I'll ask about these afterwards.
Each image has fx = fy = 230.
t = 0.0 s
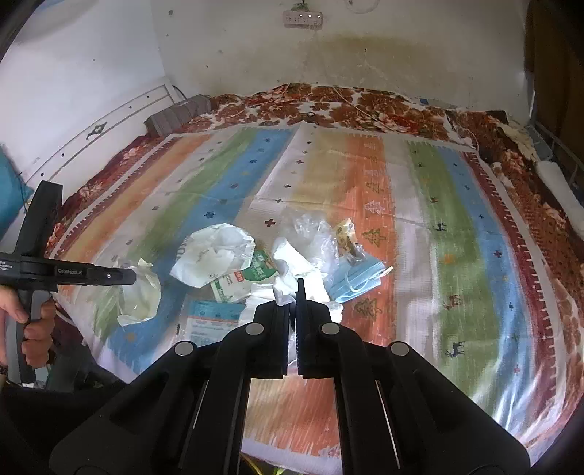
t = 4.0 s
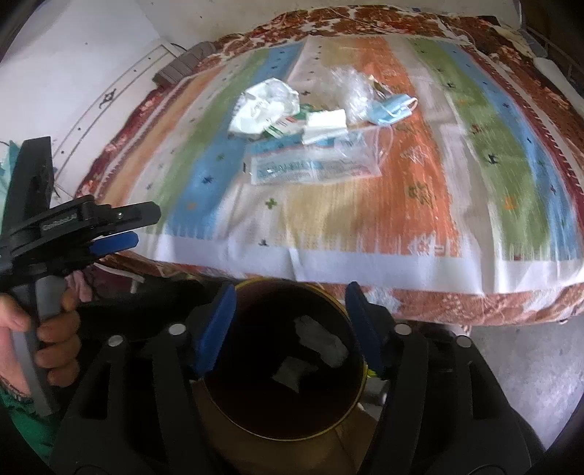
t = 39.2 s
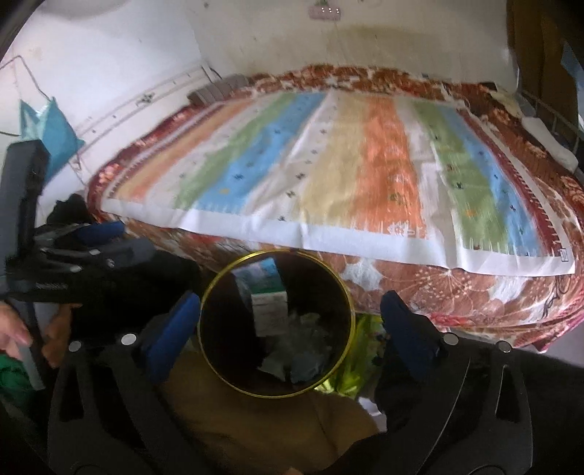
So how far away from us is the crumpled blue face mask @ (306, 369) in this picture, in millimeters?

About 382mm.

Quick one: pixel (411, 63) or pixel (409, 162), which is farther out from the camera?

Pixel (411, 63).

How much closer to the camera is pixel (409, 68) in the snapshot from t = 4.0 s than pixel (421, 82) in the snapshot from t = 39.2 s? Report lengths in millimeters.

445mm.

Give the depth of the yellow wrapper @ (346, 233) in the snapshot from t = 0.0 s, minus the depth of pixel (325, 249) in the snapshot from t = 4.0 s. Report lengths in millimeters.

88mm.

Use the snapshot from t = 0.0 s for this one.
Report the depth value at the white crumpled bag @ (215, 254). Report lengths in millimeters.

About 308mm.

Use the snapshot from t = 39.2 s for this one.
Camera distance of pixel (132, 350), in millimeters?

About 63mm.

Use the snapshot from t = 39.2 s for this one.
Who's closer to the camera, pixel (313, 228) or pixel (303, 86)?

Pixel (313, 228).

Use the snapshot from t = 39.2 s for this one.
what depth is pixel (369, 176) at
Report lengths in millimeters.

About 413mm.

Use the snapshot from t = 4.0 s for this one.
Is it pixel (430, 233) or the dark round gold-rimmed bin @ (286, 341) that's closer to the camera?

Pixel (430, 233).

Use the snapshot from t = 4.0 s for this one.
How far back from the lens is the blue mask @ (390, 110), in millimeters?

About 298mm.

